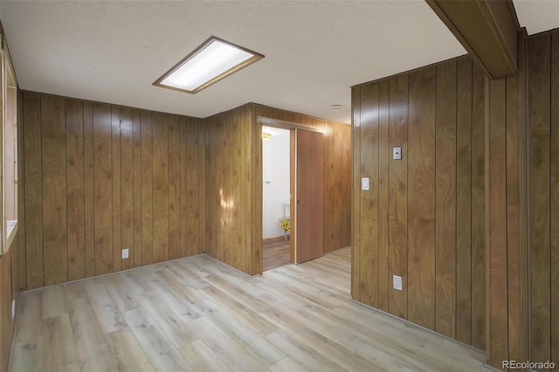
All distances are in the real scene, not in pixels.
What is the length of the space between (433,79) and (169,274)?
3879 mm

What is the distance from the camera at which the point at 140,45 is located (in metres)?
1.99

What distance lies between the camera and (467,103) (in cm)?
217

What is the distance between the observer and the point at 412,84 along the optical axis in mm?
2473

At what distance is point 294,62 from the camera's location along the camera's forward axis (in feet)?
7.42

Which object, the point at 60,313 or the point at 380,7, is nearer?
the point at 380,7

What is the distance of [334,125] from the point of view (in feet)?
15.9

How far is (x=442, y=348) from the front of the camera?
2.12 m

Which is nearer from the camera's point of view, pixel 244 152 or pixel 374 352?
pixel 374 352

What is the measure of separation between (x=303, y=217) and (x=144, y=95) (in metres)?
2.75

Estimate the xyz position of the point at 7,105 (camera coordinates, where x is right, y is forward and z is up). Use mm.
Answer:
(-1998, 1966, 593)

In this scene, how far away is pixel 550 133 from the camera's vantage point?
6.01ft

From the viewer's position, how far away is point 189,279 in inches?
141

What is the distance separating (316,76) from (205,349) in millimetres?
2581

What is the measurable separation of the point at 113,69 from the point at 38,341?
7.85 ft

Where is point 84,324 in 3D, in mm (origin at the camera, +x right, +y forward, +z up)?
(-1795, 2461, -1273)

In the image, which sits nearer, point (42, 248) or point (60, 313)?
point (60, 313)

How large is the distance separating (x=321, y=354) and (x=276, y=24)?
237cm

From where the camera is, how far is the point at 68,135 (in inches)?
134

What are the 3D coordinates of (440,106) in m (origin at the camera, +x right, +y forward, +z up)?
(1.39, 2.31, 0.68)

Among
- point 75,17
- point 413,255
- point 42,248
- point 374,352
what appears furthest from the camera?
point 42,248

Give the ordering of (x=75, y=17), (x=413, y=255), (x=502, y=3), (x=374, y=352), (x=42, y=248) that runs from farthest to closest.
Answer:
(x=42, y=248) → (x=413, y=255) → (x=374, y=352) → (x=75, y=17) → (x=502, y=3)

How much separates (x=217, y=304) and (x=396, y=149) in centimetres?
243
